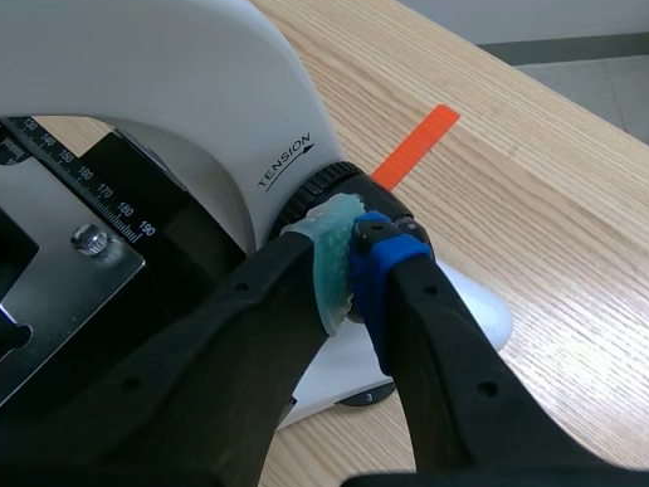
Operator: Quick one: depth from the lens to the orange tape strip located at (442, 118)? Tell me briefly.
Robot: It's about 398 millimeters away.
